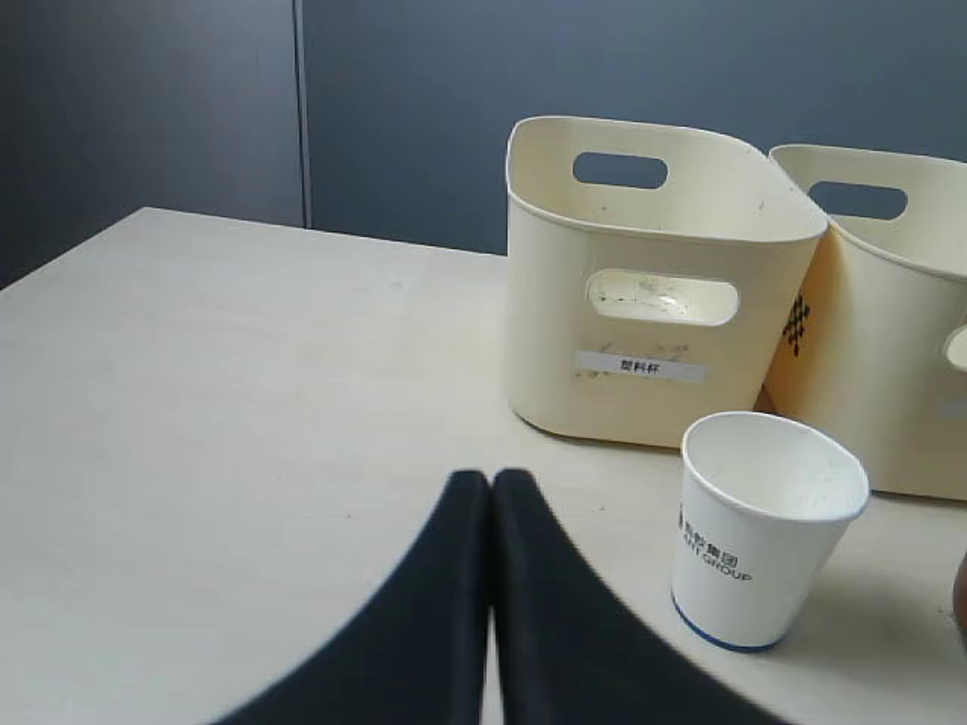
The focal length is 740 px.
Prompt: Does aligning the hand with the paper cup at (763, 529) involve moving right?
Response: Yep.

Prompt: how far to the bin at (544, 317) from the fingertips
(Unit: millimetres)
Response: 333 millimetres away.

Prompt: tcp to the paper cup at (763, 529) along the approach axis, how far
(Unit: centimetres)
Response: 16.0 centimetres in the pointing direction.

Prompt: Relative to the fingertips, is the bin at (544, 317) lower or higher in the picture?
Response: The bin at (544, 317) is higher in the picture.

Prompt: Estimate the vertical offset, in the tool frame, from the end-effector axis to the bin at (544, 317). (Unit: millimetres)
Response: Go 79 millimetres down.

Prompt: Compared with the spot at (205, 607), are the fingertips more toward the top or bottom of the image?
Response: The fingertips are nearer the top of the image than the spot at (205, 607).

